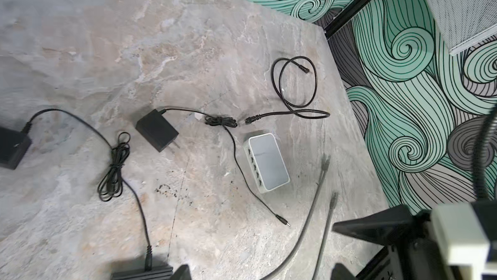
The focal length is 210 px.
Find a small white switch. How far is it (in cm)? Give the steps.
Pixel: (266, 162)
Endpoints: (256, 135), (275, 188)
Span in the image = √((275 - 256)² + (188 - 135)²) = 56 px
Real span ≈ 10.6 cm
Distance = focal length · real span / span in the image = 210 · 10.6 / 56 = 39.8 cm
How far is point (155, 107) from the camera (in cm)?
34.9
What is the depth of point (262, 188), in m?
0.408
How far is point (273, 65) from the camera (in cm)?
55.9
